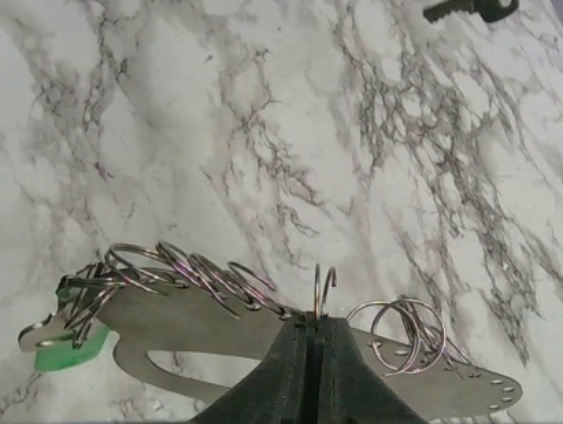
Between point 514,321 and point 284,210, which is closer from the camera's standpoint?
point 284,210

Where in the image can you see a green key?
(69, 353)

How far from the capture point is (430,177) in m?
0.473

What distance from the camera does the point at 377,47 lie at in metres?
0.530

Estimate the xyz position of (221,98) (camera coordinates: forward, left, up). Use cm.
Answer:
(42.3, 4.4, 8.5)

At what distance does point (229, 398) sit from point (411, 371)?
92 millimetres

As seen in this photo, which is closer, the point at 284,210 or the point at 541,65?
the point at 284,210

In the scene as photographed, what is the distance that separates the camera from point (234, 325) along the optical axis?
0.506 ft

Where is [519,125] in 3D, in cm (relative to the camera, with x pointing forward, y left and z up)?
(57.1, -26.0, 9.5)

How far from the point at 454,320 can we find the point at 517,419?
9.0 centimetres

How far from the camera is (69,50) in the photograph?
0.391m

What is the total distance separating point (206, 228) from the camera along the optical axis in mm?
363

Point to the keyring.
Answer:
(176, 325)

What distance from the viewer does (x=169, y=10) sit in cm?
44.5

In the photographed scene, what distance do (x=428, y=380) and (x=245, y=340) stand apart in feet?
0.199

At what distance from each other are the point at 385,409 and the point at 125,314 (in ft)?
0.322

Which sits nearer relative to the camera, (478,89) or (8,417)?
(8,417)

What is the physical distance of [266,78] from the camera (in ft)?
1.479

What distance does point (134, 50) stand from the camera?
1.355ft
